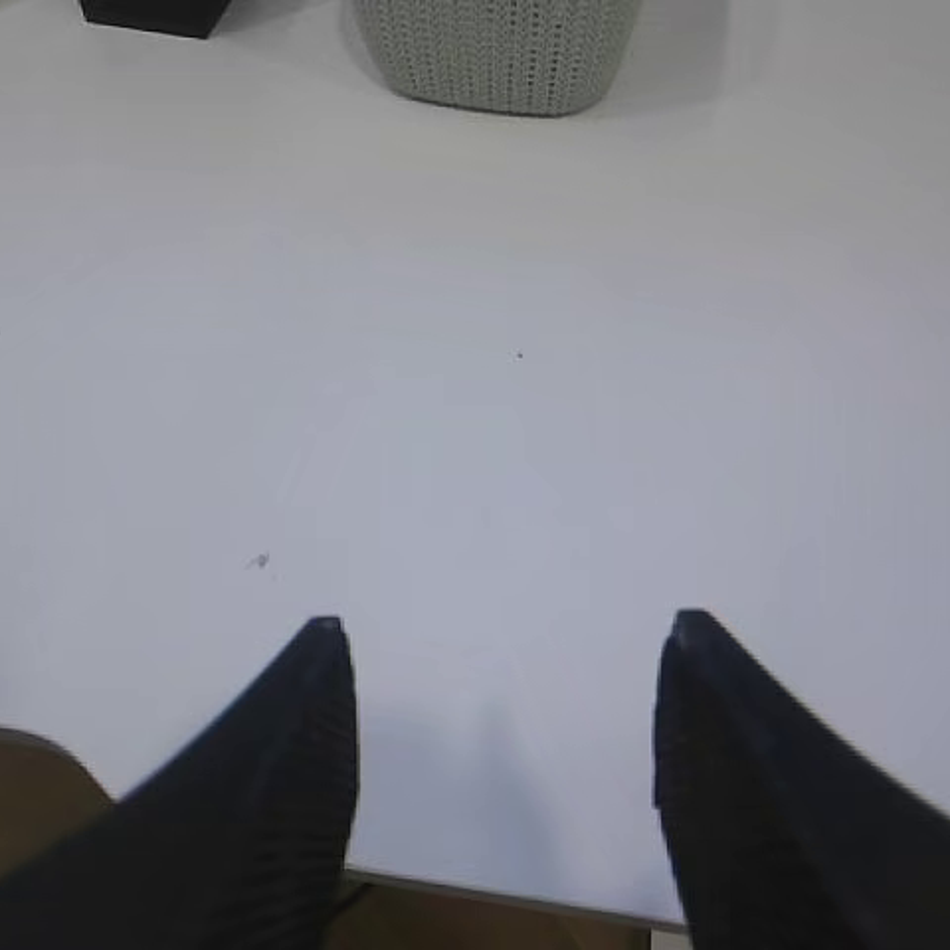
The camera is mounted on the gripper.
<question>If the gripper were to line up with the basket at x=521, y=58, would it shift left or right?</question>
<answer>Right</answer>
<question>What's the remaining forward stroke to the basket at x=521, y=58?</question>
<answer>Approx. 40.6 cm</answer>
